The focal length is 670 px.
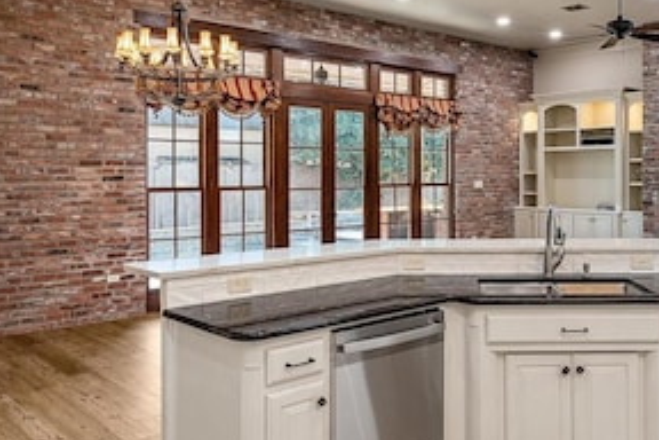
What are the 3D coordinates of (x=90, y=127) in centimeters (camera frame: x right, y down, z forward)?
(-207, -84, 630)

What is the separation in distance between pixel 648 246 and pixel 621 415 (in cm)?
102

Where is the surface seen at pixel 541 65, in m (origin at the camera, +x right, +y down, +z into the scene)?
(3.20, -2.33, 9.64)

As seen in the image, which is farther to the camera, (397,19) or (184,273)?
(397,19)

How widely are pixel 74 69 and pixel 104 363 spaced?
8.53 feet

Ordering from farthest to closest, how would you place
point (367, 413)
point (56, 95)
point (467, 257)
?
point (56, 95) > point (467, 257) > point (367, 413)

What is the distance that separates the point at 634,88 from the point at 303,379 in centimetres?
743

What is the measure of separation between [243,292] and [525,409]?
131cm

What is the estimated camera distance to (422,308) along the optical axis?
285 centimetres

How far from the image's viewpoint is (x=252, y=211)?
7.31 meters

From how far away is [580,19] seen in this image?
7848 mm

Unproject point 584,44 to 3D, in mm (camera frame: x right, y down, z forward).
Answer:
(3617, -2477, 8954)

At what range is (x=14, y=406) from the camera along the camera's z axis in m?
4.37

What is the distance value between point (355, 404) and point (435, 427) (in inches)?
19.0

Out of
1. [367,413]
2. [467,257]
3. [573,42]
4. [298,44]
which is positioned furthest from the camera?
[573,42]

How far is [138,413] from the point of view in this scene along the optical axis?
421cm

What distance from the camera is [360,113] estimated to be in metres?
8.16

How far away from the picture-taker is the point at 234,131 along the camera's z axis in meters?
7.12

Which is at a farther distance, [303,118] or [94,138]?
[303,118]

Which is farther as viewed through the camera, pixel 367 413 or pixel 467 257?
pixel 467 257

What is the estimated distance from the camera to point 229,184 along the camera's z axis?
7.12 m

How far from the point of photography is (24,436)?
3.93m

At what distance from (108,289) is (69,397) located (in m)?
2.07
